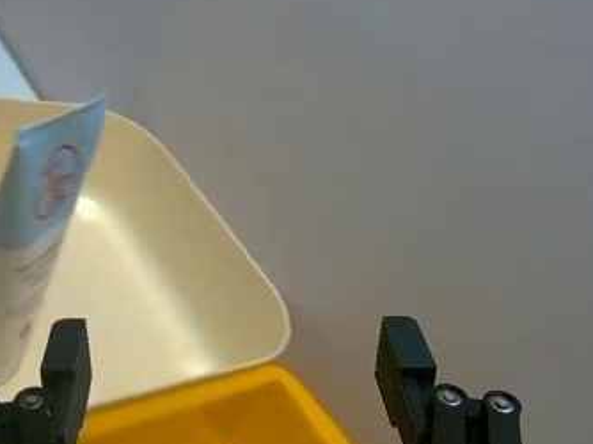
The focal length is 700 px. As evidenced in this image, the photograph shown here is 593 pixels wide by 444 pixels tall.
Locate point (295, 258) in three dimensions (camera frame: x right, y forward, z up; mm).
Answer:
(-2, 447, -23)

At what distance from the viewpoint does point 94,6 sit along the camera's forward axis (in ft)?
1.900

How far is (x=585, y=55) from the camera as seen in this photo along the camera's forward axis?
0.331 metres

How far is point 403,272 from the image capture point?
0.397m

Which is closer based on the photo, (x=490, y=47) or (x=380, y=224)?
(x=490, y=47)

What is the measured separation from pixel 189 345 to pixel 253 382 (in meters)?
0.107

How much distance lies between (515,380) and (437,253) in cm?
7.3

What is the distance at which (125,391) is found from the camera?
42.8 cm

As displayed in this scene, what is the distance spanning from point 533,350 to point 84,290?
0.288m

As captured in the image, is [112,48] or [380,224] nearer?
[380,224]

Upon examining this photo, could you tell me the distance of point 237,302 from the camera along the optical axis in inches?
18.54

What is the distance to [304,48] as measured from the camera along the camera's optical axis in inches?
17.09

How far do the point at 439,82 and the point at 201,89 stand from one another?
0.617ft

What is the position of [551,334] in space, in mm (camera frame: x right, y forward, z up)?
(117, 348, -53)

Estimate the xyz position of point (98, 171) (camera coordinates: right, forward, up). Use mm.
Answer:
(-158, 540, 40)

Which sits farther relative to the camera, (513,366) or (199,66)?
(199,66)

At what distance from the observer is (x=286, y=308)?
0.453 meters

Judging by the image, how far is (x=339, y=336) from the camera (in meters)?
0.427

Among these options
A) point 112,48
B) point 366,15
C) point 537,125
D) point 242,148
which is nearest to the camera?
point 537,125

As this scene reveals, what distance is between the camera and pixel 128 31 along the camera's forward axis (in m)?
0.550

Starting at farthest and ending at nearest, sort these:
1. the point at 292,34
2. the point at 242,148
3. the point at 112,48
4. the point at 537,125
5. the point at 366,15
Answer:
the point at 112,48 → the point at 242,148 → the point at 292,34 → the point at 366,15 → the point at 537,125

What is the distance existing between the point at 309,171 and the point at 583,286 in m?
0.168

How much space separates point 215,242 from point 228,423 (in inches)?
5.16
